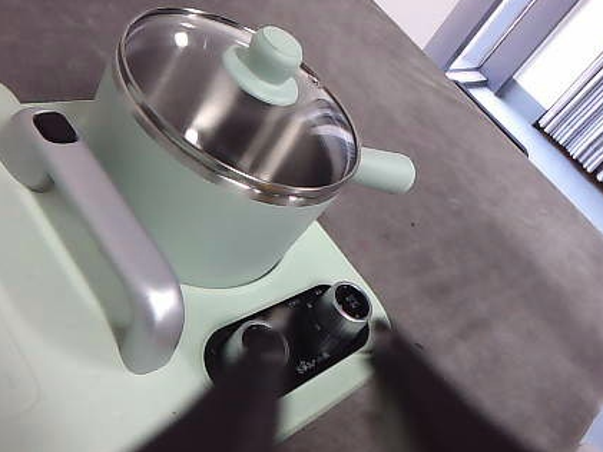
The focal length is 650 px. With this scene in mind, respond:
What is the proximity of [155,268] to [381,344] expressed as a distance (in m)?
0.200

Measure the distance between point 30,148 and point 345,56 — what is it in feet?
1.999

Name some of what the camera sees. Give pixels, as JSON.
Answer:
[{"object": "round glass lid", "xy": [235, 100]}]

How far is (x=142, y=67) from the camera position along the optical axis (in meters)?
0.354

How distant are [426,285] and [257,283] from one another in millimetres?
243

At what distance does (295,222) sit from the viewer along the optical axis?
377 millimetres

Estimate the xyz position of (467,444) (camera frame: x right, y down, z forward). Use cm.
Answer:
(2.0, 2.6, 7.9)

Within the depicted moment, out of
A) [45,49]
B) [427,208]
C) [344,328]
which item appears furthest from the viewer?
[427,208]

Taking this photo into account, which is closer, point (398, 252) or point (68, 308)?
point (68, 308)

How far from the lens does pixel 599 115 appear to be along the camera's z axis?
326.0 centimetres

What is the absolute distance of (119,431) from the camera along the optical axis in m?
0.277

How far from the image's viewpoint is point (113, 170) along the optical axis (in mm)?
354

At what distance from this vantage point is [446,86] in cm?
97.7

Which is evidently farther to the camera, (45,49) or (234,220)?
(45,49)

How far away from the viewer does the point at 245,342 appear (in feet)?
1.182

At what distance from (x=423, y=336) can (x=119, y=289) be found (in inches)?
12.78

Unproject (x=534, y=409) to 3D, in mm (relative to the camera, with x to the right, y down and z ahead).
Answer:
(202, 159, 569)

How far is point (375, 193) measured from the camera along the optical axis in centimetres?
67.1
